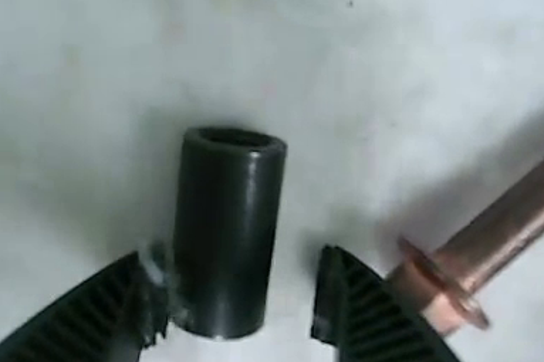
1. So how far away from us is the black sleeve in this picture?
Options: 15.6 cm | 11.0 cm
11.0 cm
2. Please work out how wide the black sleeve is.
1.8 cm.
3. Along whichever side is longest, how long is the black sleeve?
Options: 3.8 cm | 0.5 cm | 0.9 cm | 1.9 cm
3.8 cm
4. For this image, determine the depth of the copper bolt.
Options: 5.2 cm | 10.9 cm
10.9 cm
